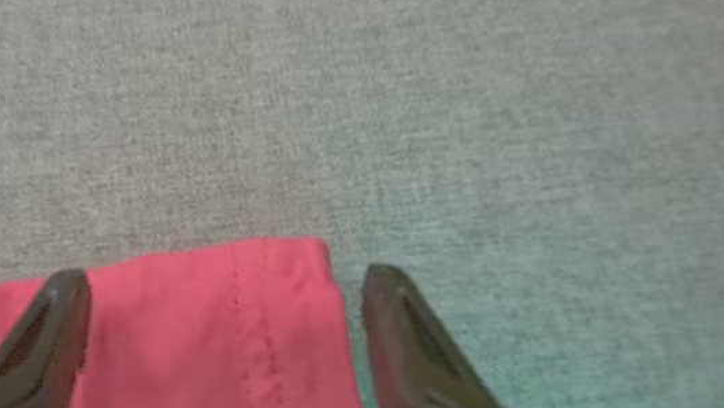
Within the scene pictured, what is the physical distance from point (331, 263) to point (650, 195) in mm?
57

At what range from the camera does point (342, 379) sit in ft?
0.34

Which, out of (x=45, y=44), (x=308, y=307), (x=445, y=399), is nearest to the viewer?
(x=445, y=399)

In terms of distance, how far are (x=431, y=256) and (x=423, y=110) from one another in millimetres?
29

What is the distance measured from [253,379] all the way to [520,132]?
0.224 feet

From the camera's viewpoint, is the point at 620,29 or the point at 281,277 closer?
the point at 281,277

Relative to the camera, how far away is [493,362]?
115mm

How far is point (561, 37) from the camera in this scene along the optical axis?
0.469 feet

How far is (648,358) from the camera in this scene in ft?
0.39

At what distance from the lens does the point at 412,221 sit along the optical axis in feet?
0.41

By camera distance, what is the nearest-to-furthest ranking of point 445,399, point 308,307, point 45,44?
point 445,399 → point 308,307 → point 45,44

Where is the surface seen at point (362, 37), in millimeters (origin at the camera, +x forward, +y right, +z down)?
(139, -1, -33)

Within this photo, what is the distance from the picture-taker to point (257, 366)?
101 millimetres

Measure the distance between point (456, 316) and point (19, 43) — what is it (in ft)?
0.33

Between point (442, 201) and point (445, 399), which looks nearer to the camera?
point (445, 399)

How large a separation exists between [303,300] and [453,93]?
0.171 ft

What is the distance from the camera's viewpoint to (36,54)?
0.13 meters

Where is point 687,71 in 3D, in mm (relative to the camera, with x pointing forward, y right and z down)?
(142, 60, -25)

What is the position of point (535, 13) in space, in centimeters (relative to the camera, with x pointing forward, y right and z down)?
(14.5, 3.3, -3.8)

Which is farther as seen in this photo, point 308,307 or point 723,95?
point 723,95

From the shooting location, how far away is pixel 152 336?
102 mm

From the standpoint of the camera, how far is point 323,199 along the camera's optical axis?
0.12 meters

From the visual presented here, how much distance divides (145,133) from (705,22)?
0.365ft
